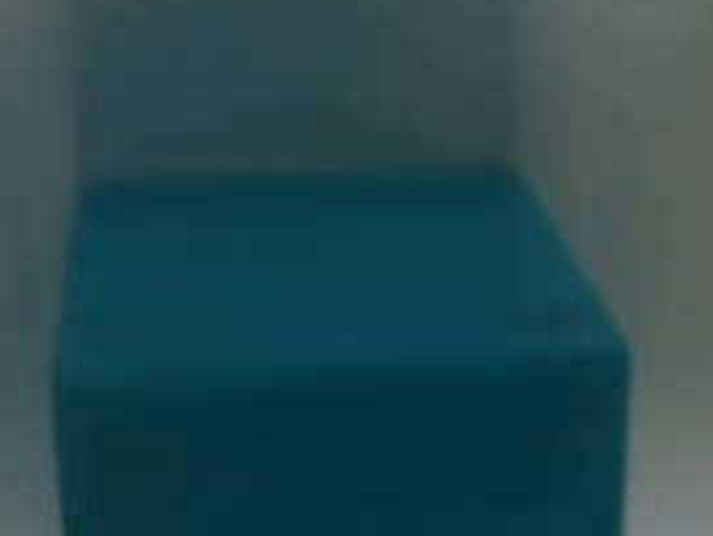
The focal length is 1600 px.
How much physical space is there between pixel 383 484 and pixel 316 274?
18 mm

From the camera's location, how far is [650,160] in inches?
5.56

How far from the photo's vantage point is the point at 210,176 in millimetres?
139

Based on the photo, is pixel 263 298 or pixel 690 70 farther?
pixel 690 70

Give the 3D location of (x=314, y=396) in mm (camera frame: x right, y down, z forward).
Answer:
(-3, 9, 108)

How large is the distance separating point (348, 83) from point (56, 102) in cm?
2.5

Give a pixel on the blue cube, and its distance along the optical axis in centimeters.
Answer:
(343, 513), 11.1 centimeters

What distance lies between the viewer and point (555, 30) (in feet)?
0.446

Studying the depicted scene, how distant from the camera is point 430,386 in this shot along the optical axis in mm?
108

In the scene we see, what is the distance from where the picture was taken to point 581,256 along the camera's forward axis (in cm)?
14.4

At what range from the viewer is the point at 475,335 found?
0.111m

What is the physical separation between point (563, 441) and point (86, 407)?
1.29 inches

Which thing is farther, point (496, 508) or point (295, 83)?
point (295, 83)

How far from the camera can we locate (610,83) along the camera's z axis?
13.8cm

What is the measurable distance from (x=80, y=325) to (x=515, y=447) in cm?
3.1

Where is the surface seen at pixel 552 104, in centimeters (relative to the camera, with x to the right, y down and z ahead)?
(1.7, -1.4, 13.8)

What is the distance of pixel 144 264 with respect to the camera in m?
0.123
